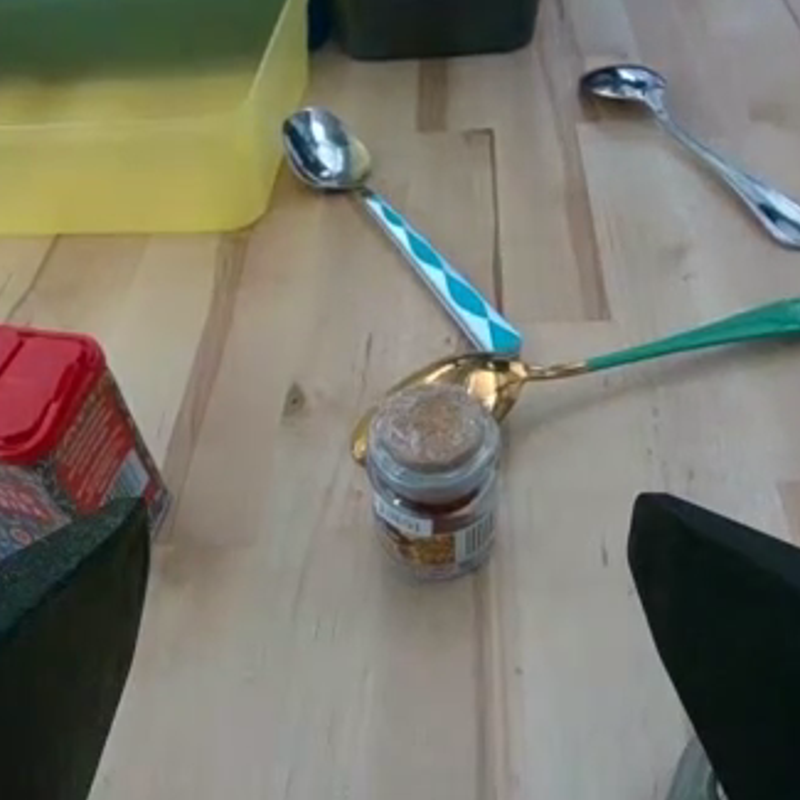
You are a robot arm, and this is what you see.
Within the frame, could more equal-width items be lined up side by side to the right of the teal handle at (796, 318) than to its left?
no
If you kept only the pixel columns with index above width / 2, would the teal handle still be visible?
yes
